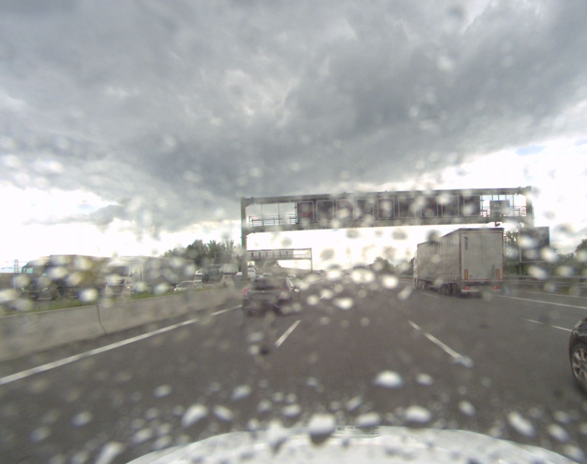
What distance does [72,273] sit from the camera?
40736 mm

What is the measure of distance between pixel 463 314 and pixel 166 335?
32.5ft

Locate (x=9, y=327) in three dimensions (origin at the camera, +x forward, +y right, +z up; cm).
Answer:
(847, -537, -183)

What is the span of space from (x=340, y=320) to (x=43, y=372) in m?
8.28

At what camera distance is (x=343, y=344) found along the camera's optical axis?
28.4 ft

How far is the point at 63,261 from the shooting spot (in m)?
39.2

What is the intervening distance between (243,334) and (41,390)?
17.5 ft

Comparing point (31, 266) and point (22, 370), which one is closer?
point (22, 370)

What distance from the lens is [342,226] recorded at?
119 feet

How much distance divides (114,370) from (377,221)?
3075cm

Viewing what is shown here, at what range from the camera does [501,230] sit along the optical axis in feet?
70.0

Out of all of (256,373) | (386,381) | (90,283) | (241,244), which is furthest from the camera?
(90,283)

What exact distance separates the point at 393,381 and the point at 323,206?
1234 inches

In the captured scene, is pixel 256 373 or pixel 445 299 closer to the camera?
pixel 256 373

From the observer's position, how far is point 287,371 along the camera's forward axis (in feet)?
21.3

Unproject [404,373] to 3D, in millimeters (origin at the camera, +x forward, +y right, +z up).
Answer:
(5965, 1708, -2113)

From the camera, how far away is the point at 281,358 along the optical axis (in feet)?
24.2

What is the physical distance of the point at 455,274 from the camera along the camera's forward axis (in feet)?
77.6

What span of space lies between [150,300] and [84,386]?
8.30m

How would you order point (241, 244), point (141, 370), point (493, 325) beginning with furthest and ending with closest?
point (241, 244) > point (493, 325) > point (141, 370)

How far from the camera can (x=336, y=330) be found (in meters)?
10.9

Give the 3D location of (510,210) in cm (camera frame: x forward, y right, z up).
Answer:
(3467, 1925, 194)

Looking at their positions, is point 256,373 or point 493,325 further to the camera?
point 493,325
